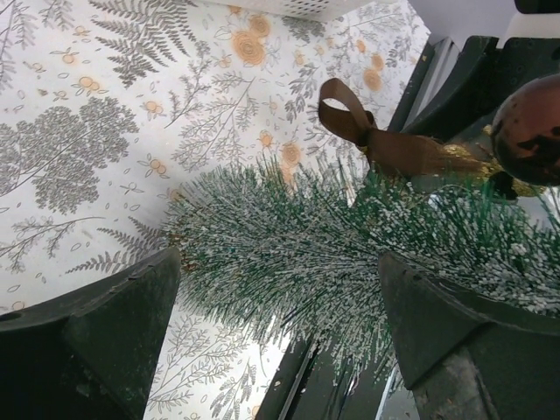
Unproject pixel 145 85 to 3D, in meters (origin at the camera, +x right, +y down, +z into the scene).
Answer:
(-0.138, -0.130, 0.345)

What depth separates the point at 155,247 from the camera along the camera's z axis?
0.325 meters

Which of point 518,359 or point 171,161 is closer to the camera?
point 518,359

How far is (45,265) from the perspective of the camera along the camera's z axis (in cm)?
27.7

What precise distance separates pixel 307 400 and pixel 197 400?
13.1cm

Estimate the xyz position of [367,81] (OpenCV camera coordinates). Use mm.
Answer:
(137, -207, 535)

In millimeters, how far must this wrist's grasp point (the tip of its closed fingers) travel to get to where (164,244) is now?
213

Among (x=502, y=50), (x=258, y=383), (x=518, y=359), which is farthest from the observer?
(x=258, y=383)

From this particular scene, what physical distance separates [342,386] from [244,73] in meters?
0.399

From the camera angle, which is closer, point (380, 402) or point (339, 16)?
point (380, 402)

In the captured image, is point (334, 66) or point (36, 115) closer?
point (36, 115)

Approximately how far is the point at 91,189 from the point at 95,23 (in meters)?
0.166

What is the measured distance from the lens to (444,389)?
0.289 ft

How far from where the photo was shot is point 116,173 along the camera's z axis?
317 mm

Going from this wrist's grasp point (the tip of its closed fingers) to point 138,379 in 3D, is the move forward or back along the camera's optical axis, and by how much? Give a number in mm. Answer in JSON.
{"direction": "back", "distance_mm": 42}

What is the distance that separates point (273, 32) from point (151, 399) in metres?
0.443

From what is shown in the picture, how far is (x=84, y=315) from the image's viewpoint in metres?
0.078

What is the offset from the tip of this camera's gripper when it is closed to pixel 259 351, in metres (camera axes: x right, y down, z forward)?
(-0.021, 0.129, 0.215)

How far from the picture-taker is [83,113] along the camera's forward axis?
310 mm

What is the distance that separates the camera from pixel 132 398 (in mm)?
103

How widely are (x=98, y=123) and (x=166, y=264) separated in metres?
0.246

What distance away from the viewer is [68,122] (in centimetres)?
30.2

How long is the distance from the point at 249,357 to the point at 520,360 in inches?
13.01

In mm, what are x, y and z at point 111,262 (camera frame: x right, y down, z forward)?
(-151, 44, 303)

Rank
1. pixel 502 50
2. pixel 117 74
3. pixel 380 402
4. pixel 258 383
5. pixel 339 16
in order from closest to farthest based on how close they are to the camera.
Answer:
pixel 502 50, pixel 117 74, pixel 258 383, pixel 380 402, pixel 339 16

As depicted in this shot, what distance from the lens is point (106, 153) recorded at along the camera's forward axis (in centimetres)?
31.5

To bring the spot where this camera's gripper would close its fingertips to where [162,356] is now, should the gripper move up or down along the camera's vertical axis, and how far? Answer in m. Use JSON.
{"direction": "down", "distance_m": 0.113}
